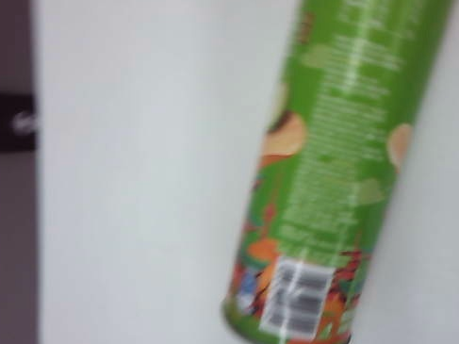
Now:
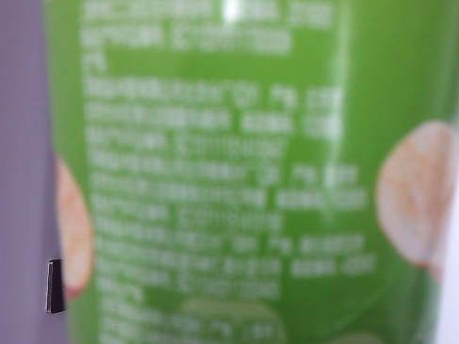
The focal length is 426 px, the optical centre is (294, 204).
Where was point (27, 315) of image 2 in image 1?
out of view
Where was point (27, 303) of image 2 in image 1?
out of view
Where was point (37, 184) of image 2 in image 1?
out of view
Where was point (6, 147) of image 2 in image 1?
out of view
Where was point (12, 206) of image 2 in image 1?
out of view
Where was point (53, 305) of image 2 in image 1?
out of view
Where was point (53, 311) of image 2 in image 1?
out of view
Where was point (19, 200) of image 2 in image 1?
out of view
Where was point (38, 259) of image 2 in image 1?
out of view
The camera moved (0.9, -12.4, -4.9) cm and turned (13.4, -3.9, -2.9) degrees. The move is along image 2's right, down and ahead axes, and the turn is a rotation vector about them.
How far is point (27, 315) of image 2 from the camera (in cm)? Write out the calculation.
Same point in image 1: out of view, so can't triangulate
Estimated depth ≈ 64.1 cm
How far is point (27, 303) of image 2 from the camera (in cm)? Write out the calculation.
Same point in image 1: out of view, so can't triangulate
Estimated depth ≈ 64.1 cm
